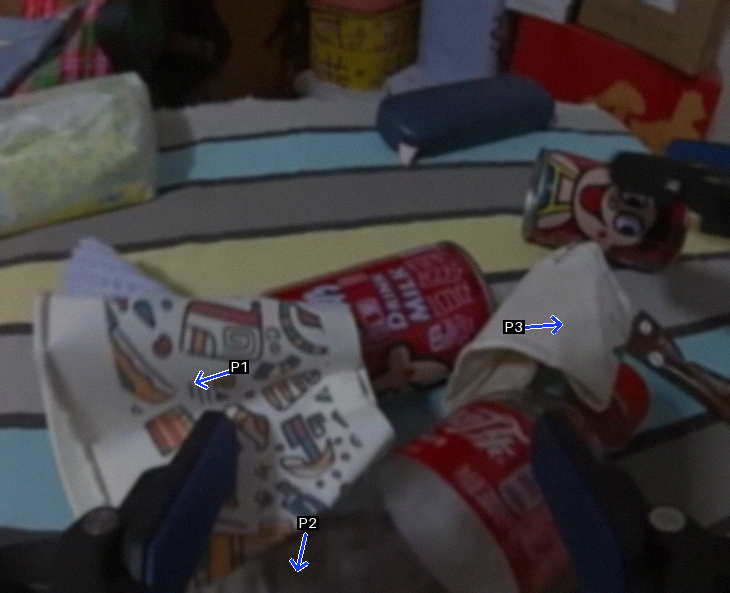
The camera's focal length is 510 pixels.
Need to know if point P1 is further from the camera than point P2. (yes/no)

No

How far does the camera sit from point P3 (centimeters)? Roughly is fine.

Maybe 15 centimetres.

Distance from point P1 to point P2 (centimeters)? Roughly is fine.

Around 7 centimetres.

